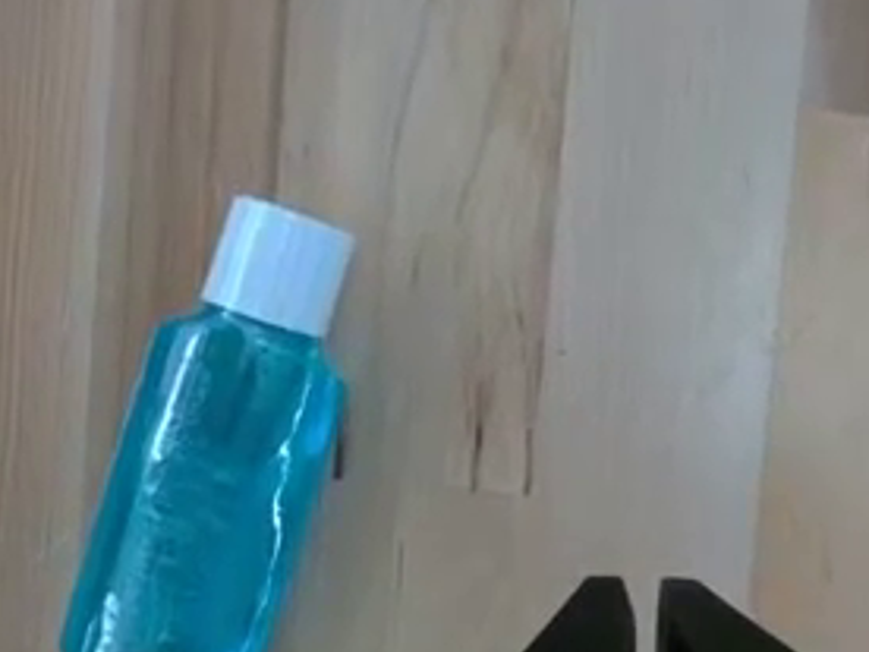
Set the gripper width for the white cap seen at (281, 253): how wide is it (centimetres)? 2.2 centimetres
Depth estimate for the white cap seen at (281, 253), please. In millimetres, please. 176 millimetres
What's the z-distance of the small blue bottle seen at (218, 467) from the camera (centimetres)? 18.0 centimetres
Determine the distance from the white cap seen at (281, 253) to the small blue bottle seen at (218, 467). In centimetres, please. 3.9 centimetres
